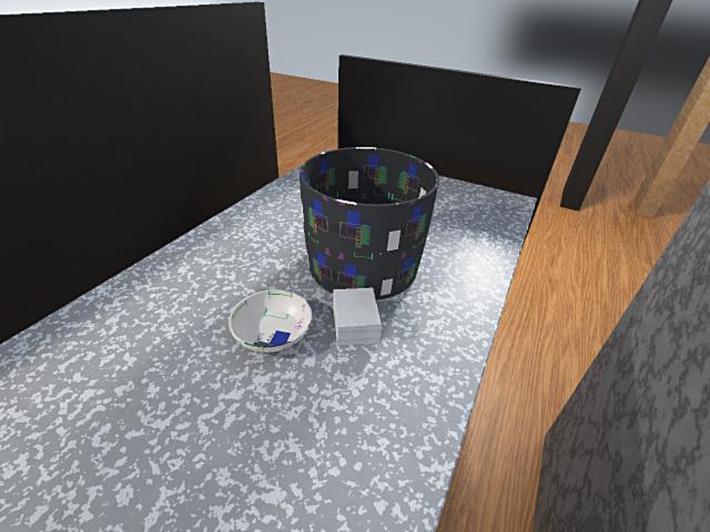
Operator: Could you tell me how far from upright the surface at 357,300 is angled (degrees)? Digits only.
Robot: 90
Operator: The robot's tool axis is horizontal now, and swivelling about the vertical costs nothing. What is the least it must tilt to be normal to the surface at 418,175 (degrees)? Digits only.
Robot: 1
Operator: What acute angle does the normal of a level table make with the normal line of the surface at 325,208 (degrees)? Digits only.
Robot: 89
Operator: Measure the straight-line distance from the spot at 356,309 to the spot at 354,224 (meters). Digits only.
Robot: 0.114
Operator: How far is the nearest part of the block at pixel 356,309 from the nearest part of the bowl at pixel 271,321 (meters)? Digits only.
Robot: 0.032
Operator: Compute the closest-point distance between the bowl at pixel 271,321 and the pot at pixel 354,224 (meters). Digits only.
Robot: 0.055
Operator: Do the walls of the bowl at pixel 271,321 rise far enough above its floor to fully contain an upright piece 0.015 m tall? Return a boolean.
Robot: True
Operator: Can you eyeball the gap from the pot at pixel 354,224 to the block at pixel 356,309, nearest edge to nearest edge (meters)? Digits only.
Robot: 0.009
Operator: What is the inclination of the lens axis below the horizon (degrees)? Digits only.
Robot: 37
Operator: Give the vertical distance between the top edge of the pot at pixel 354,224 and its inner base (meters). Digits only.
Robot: 0.163
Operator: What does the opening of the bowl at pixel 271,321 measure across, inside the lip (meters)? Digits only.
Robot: 0.103
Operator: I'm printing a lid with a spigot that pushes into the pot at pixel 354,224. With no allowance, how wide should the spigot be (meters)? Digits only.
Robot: 0.192
